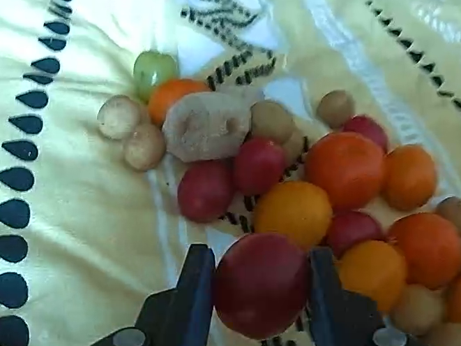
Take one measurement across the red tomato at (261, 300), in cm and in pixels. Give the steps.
True size: about 3.0 cm
Edge pixels: (261, 233), (261, 339)
Size in pixels = 339 - 233 = 106 px
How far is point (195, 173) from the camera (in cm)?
20.3
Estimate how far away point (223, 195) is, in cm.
20.0
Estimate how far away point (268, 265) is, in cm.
10.9
